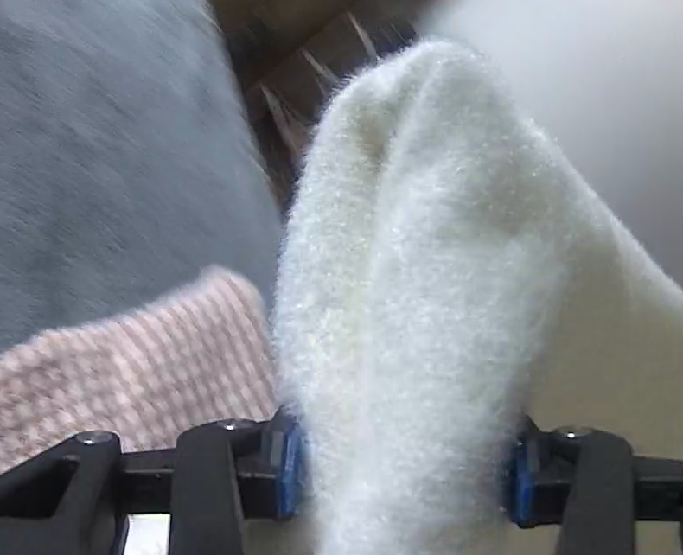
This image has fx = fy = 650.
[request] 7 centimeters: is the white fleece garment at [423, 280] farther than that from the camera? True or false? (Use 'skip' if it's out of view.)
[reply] True
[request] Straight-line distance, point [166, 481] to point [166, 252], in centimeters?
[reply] 47.1 centimeters
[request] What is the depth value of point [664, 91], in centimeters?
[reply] 143.9 centimeters
